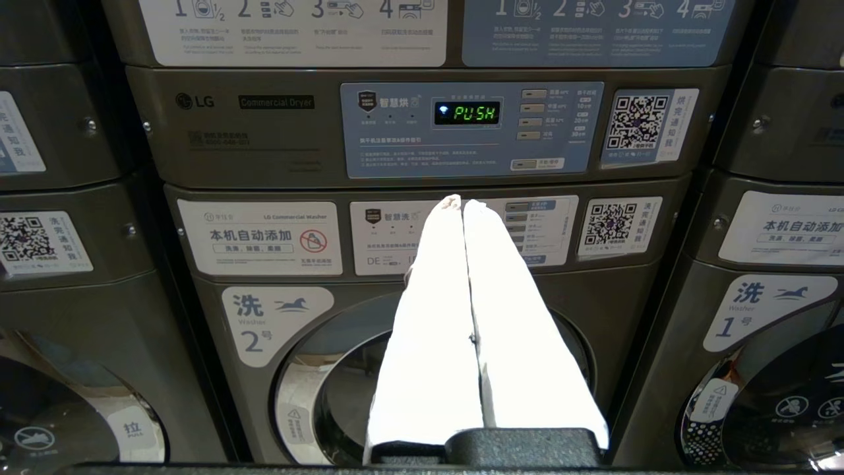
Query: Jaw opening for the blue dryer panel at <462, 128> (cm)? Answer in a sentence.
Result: In reality, the blue dryer panel at <462, 128> is 10.4 cm wide.
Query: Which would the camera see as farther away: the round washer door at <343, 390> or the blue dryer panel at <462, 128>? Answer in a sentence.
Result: Between the round washer door at <343, 390> and the blue dryer panel at <462, 128>, the greater distance from the camera belongs to the round washer door.
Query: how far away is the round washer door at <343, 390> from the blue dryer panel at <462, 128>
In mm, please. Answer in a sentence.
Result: From the blue dryer panel at <462, 128> to the round washer door at <343, 390> it is 457 mm.
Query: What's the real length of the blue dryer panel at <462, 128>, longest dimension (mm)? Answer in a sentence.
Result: The maximum extent of the blue dryer panel at <462, 128> is roughly 280 mm.
